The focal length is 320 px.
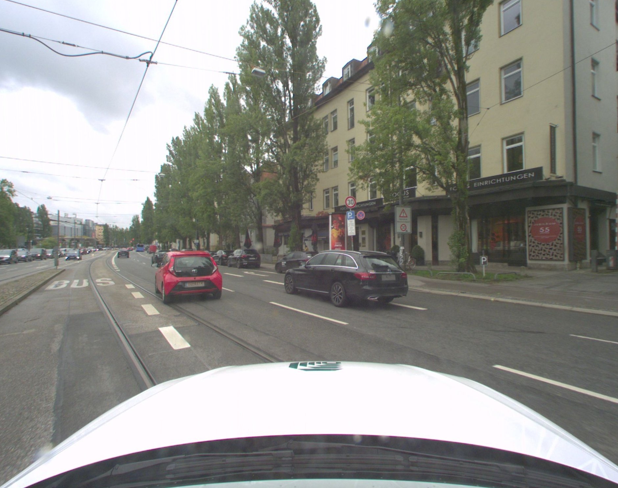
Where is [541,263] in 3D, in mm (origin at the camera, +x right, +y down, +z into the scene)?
(12834, 1032, 17549)

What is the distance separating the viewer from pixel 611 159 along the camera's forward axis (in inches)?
765

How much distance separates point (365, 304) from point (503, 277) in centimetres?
1035

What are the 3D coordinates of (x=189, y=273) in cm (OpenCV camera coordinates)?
(-324, 78, 866)

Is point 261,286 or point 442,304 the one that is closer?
point 442,304

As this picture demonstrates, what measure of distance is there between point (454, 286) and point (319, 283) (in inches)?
242

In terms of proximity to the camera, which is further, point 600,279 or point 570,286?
point 600,279

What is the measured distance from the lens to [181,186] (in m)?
74.0

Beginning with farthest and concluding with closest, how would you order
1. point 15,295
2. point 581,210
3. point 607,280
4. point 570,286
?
point 581,210 → point 607,280 → point 570,286 → point 15,295

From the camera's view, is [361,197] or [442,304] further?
[361,197]

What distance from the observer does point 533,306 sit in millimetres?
8653

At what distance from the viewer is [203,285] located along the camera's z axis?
8.79m

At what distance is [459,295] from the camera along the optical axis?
34.7 feet

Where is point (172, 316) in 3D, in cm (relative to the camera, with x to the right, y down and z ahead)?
(-298, 156, 700)

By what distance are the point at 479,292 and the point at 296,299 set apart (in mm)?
6265

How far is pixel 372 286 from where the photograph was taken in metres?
7.35

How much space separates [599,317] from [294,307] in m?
7.03

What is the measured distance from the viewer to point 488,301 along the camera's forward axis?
963 centimetres

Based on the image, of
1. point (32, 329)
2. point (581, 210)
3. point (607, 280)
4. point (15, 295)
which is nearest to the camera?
point (32, 329)

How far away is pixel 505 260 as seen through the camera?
755 inches

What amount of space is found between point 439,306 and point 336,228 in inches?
636

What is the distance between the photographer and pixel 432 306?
8.32 m

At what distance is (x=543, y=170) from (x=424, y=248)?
336 inches
